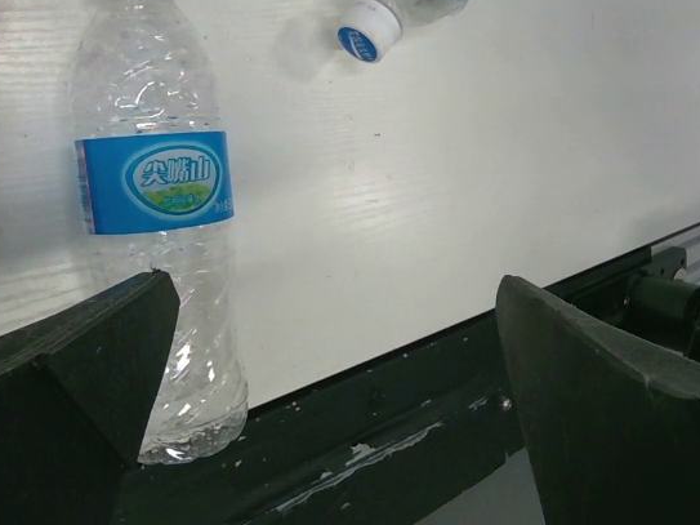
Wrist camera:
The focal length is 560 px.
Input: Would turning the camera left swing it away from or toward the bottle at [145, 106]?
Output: toward
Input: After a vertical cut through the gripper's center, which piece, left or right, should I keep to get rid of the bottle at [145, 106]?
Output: right
